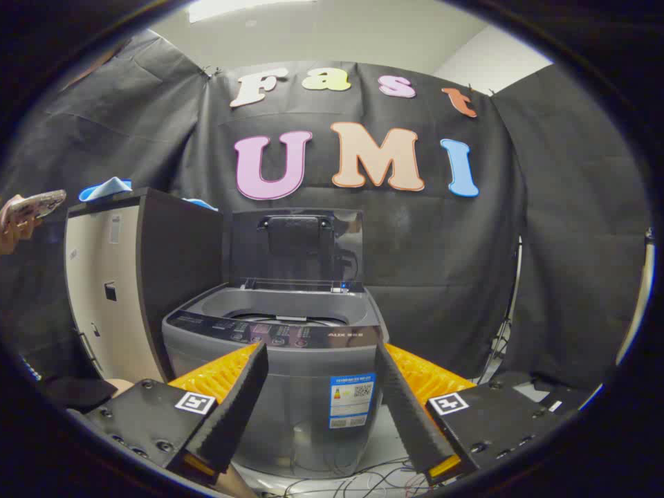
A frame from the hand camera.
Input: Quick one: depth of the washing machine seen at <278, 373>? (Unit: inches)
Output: 8.7 in
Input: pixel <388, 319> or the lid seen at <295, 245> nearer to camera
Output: the lid seen at <295, 245>
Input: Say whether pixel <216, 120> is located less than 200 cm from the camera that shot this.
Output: yes
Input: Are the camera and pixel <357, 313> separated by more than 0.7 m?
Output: no
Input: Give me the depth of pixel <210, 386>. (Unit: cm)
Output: 7.4 cm
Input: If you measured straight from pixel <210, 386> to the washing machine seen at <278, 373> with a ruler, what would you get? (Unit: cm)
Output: 17.4 cm
